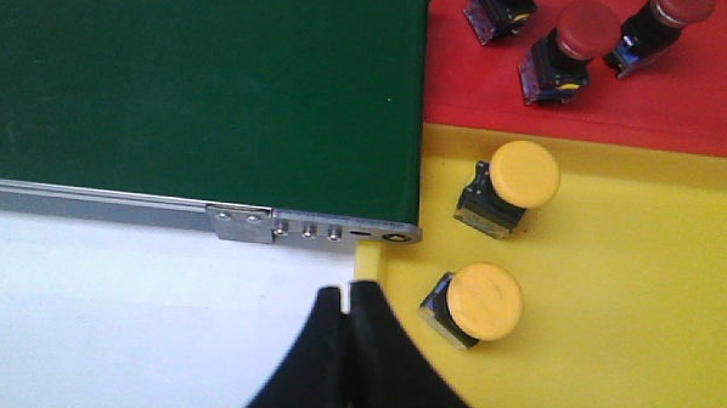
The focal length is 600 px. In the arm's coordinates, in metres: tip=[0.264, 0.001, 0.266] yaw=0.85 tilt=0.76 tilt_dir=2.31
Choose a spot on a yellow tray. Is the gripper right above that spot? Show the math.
Yellow tray: at (610, 379)
Where the gripper would land: (316, 391)
Offset right in the image ≈ 0.176 m
Offset up in the image ≈ 0.006 m
Image right, in the arm's axes = (cos(yaw), sin(yaw)) = (cos(0.85), sin(0.85)) = (0.660, 0.751)
Image up, in the arm's axes = (-sin(yaw), cos(yaw)) = (-0.751, 0.660)
Move = offset right × image right + offset up × image up = 0.176 × (0.660, 0.751) + 0.006 × (-0.751, 0.660) = (0.112, 0.136) m
Target = tip + move = (0.264, 0.001) + (0.112, 0.136) = (0.376, 0.137) m
Distance to move = √(0.112² + 0.136²) = 0.176 m
Lined up (within 0.02 m)? 0.176 ≥ 0.02, so no
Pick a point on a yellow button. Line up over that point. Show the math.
Yellow button: at (484, 294)
Where the gripper would land: (316, 391)
Offset right in the image ≈ 0.081 m
Offset up in the image ≈ 0.041 m
Image right, in the arm's axes = (cos(yaw), sin(yaw)) = (cos(0.85), sin(0.85)) = (0.660, 0.751)
Image up, in the arm's axes = (-sin(yaw), cos(yaw)) = (-0.751, 0.660)
Move = offset right × image right + offset up × image up = 0.081 × (0.660, 0.751) + 0.041 × (-0.751, 0.660) = (0.023, 0.088) m
Target = tip + move = (0.264, 0.001) + (0.023, 0.088) = (0.287, 0.089) m
Distance to move = √(0.023² + 0.088²) = 0.091 m
Lined up before the move (within 0.02 m)? 0.091 ≥ 0.02, so no
